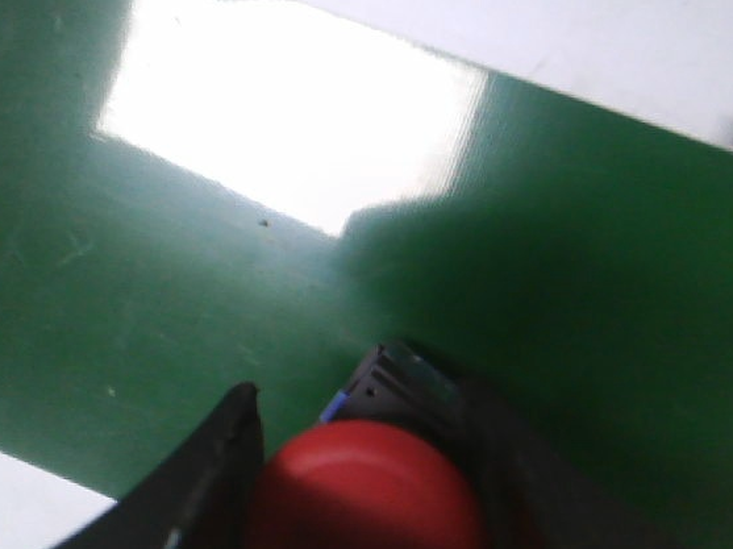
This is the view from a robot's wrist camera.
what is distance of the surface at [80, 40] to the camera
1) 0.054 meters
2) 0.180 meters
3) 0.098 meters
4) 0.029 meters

2)

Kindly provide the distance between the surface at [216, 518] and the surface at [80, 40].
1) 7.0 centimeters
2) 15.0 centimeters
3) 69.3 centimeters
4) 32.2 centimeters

2)

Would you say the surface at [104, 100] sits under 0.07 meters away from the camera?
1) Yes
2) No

2)

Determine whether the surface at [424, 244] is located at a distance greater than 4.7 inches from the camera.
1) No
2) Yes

2)

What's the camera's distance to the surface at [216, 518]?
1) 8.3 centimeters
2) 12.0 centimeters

1)

